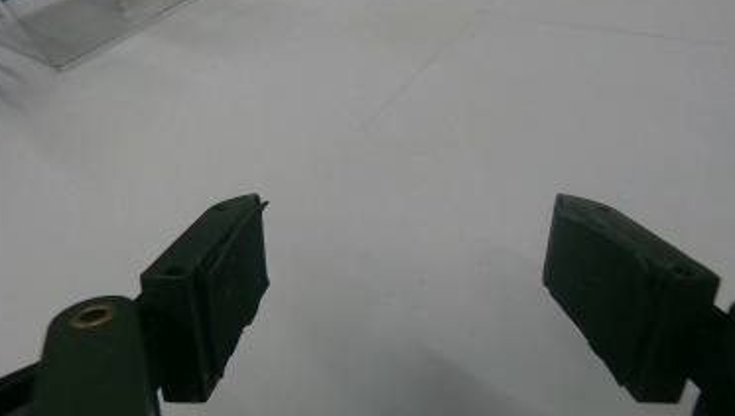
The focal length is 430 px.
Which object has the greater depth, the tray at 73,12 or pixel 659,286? tray at 73,12
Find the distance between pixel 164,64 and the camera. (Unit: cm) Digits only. 36.6
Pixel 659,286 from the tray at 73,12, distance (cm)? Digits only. 50.7
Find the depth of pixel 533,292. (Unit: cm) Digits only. 17.1
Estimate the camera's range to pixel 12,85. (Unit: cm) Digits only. 38.3
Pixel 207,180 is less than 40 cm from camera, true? Yes
